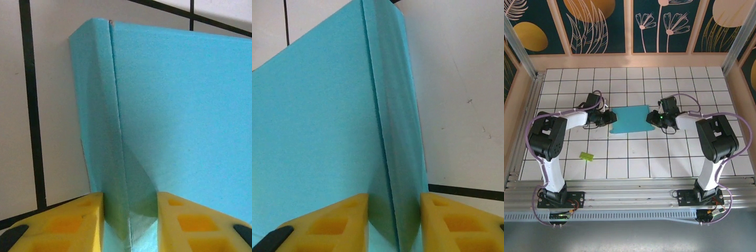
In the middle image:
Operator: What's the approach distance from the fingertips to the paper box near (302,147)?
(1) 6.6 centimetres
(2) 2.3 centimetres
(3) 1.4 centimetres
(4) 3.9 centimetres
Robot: 4
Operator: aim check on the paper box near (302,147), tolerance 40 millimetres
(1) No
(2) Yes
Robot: 1
